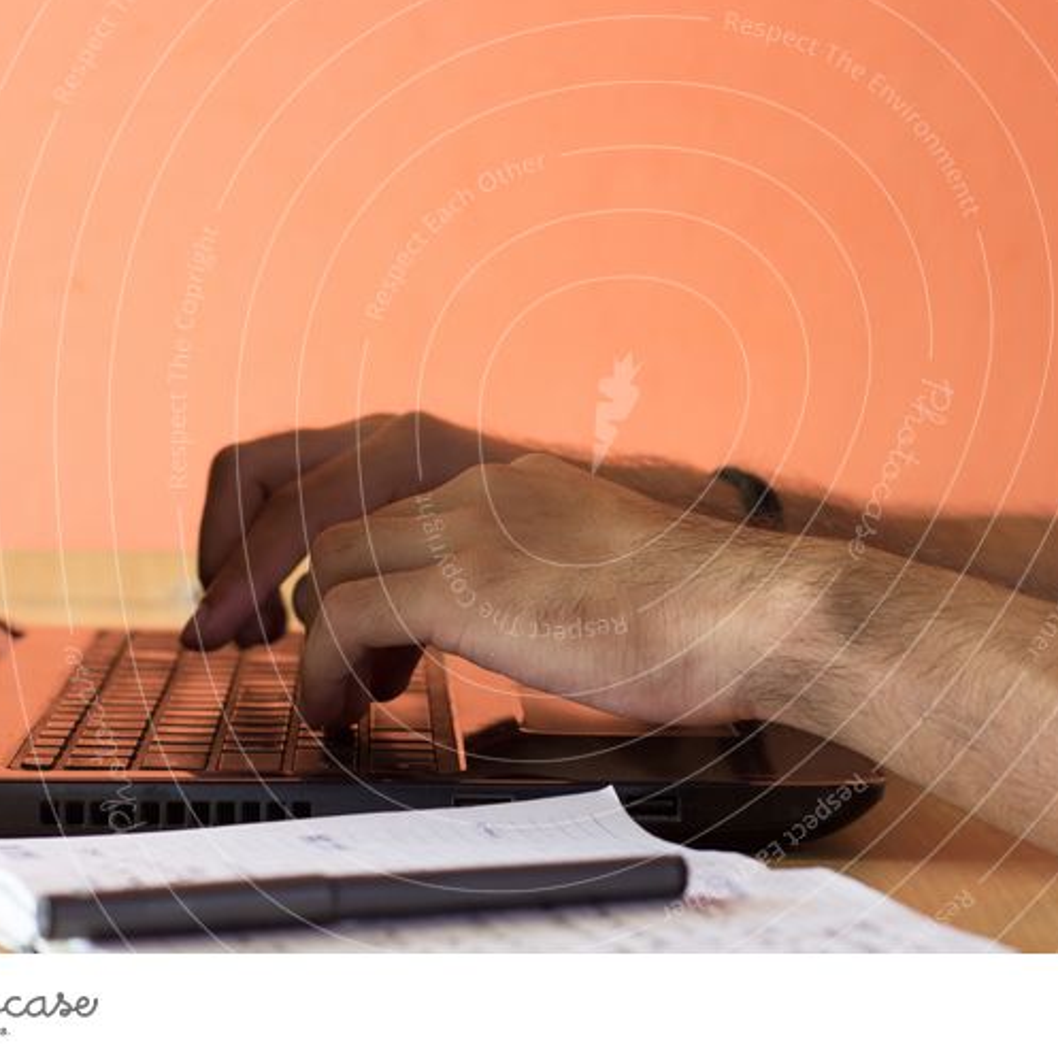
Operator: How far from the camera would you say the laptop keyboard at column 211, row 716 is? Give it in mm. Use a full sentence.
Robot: Along the camera's viewing axis, the laptop keyboard at column 211, row 716 is 651 mm out.
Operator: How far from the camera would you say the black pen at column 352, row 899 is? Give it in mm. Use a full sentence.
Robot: Along the camera's viewing axis, the black pen at column 352, row 899 is 544 mm out.
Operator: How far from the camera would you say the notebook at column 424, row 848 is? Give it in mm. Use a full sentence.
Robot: Along the camera's viewing axis, the notebook at column 424, row 848 is 576 mm out.
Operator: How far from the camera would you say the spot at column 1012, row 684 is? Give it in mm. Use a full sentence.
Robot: Along the camera's viewing axis, the spot at column 1012, row 684 is 644 mm out.
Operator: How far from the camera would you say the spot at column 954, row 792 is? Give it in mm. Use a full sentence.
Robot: Along the camera's viewing axis, the spot at column 954, row 792 is 642 mm out.
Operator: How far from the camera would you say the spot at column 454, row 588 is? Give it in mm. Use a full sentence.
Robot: Along the camera's viewing axis, the spot at column 454, row 588 is 649 mm out.
